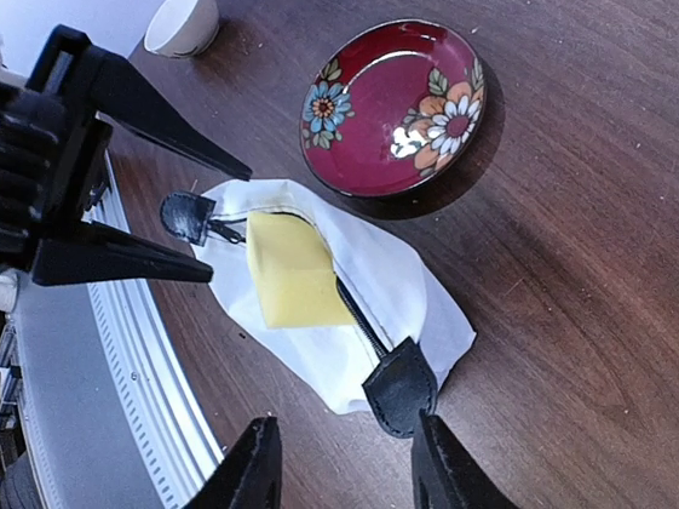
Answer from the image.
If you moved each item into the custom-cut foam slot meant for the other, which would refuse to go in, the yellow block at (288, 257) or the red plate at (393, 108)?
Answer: the red plate
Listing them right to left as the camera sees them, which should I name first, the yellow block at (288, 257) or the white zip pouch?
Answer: the white zip pouch
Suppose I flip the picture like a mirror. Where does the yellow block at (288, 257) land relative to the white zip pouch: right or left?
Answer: right
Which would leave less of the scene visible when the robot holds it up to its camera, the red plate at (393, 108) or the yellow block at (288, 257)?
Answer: the red plate
